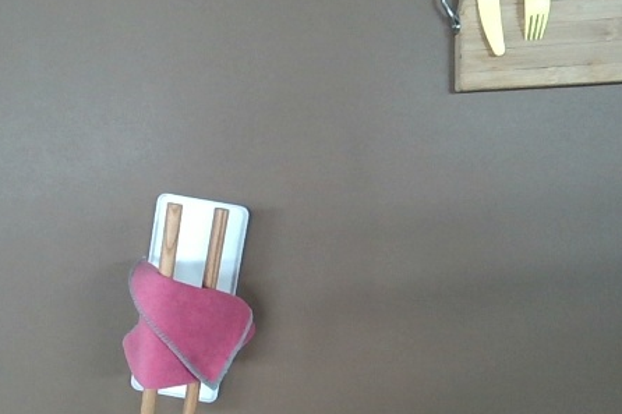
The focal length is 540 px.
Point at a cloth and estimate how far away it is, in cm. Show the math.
Position in the image: (190, 331)
Edges: (159, 388), (198, 287)
Size in the image = sqrt((198 - 159)^2 + (388 - 287)^2) = 108 px
Actual size: about 10.5 cm
Depth = focal length * actual size / size in the image = 540 * 10.5 / 108 = 52.5 cm
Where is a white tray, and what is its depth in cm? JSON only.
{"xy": [197, 219], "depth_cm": 61.9}
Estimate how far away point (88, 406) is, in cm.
66.9
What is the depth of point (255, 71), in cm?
59.7
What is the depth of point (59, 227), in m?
0.632
